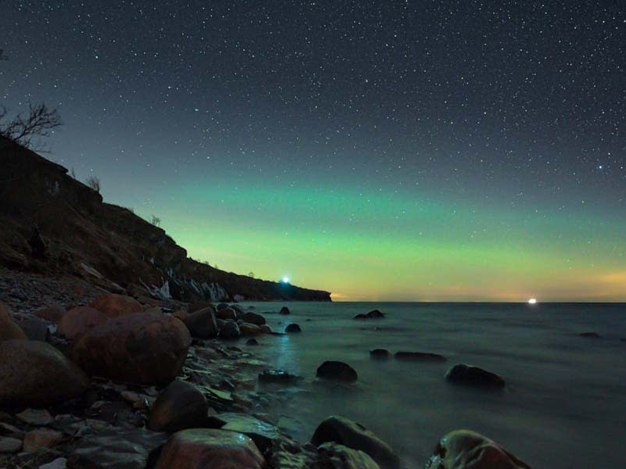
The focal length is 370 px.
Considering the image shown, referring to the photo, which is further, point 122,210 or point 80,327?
point 122,210

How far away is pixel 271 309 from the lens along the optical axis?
135 ft

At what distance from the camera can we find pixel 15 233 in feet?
53.7

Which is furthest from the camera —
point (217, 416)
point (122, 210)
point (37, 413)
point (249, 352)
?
point (122, 210)

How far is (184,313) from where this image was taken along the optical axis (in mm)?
12624

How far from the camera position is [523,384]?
7.88 metres

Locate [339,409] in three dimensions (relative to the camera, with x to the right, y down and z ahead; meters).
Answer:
(0.39, 2.60, 5.48)

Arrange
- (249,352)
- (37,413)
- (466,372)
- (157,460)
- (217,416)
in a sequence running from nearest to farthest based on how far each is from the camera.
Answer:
(157,460) < (37,413) < (217,416) < (466,372) < (249,352)

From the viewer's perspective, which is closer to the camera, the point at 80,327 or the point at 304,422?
the point at 304,422

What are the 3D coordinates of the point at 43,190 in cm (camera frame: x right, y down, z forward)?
(-1874, -303, 2498)

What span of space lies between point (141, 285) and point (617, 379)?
25465mm

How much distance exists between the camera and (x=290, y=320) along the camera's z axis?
25497mm

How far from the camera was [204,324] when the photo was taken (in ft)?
35.2

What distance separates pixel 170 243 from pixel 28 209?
129 feet

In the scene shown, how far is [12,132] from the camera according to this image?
14.7 metres

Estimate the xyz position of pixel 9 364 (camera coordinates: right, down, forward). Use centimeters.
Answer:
(-246, 106, 291)

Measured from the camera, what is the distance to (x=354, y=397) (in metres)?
6.18

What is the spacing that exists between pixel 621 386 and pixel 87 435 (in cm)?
1016

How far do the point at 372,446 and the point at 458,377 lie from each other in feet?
15.0

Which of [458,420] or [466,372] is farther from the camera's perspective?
[466,372]

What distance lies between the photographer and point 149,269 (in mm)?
29324

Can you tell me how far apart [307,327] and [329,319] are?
8.43 metres

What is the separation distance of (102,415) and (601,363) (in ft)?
43.7
